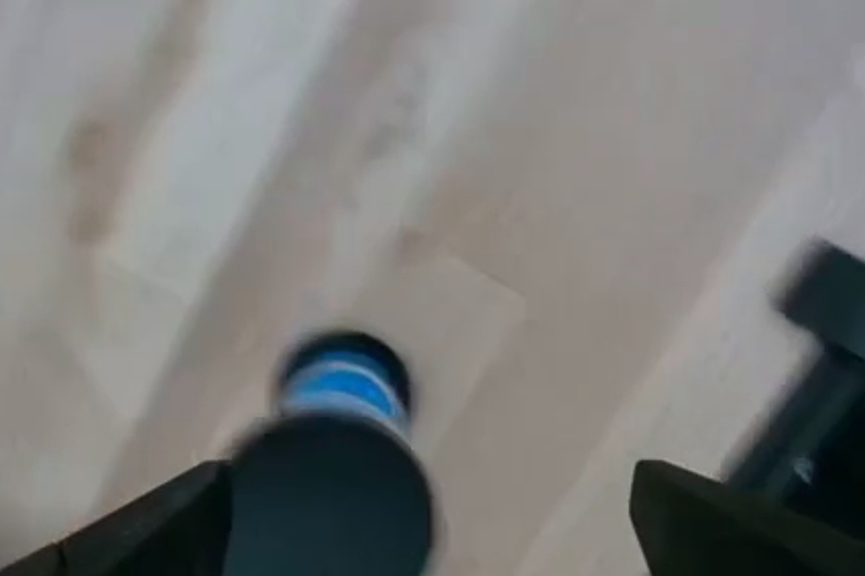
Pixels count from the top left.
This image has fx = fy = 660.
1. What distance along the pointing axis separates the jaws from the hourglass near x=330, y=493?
0.8 cm.
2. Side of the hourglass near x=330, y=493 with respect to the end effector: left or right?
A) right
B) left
B) left
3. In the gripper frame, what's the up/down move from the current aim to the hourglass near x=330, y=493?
0.7 cm down.
